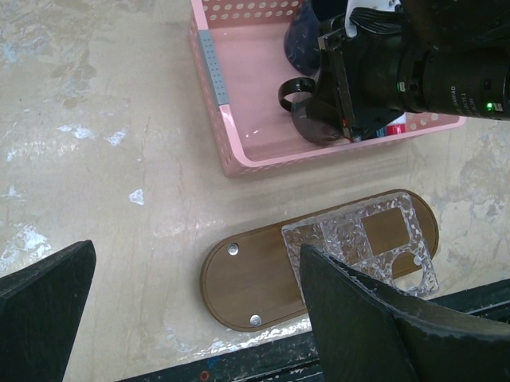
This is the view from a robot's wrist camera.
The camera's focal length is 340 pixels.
Question: do i go right to grab the pink basket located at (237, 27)?
Answer: yep

Question: The gripper must shift which way to line up with the dark blue mug, left or right?
Answer: right

Question: Along the approach direction, how far is the pink basket past the fingertips?
Answer: 371 mm

Question: What distance along the pointing axis separates the jaws from the dark blue mug?
Answer: 317 mm

